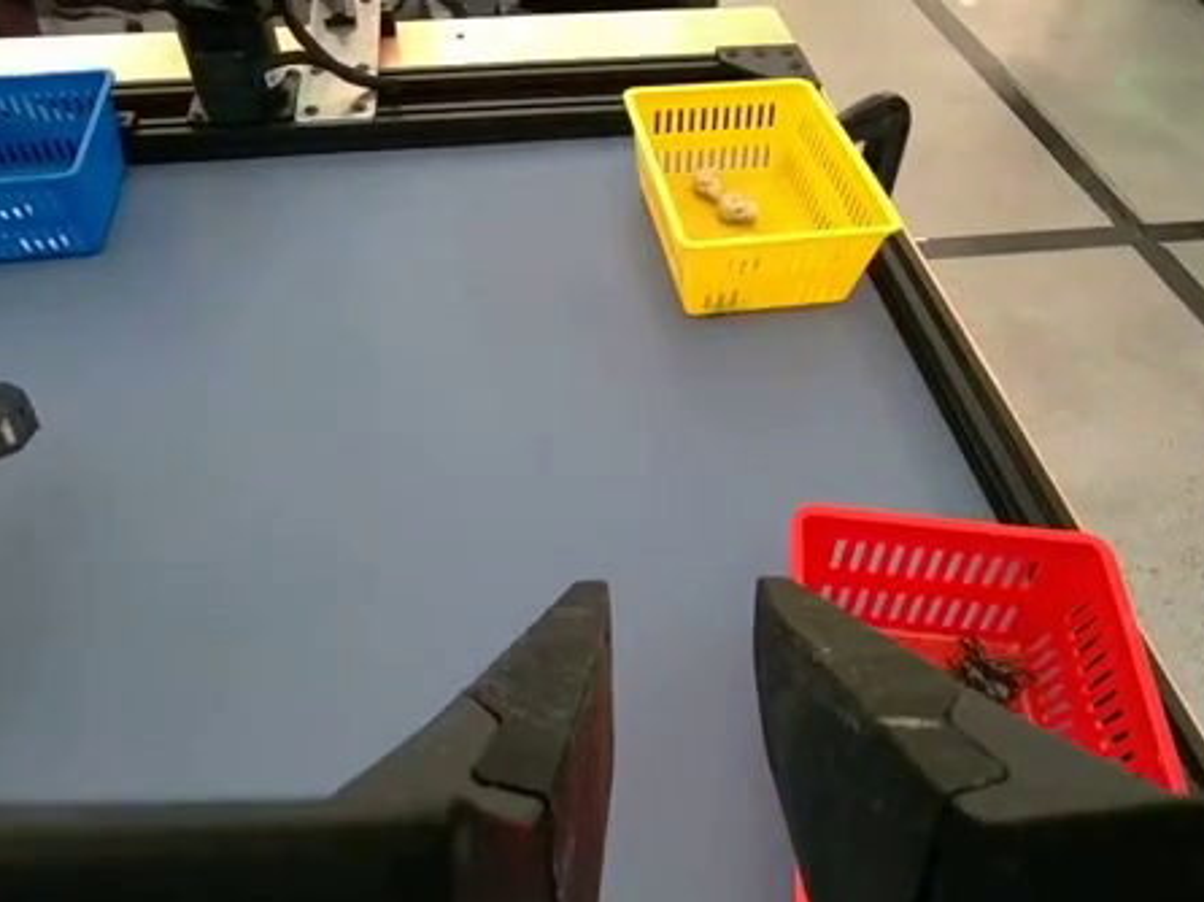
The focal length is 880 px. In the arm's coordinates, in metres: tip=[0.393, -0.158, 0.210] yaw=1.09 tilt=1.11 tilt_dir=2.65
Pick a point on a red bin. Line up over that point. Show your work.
Red bin: at (981, 649)
Going straight down, the gripper lands: below the image
Error right in the image ≈ 0.143 m
Error up in the image ≈ 0.123 m
Image right, in the arm's axes = (cos(yaw), sin(yaw)) = (cos(1.09), sin(1.09)) = (0.462, 0.887)
Image up, in the arm's axes = (-sin(yaw), cos(yaw)) = (-0.887, 0.462)
Move = error right × image right + error up × image up = 0.143 × (0.462, 0.887) + 0.123 × (-0.887, 0.462) = (-0.043, 0.184) m
Target = tip + move = (0.393, -0.158) + (-0.043, 0.184) = (0.350, 0.026) m
Length of the move = √((-0.043)² + 0.184²) = 0.189 m
Lined up before moving (within 0.02 m)? 0.189 ≥ 0.02, so no
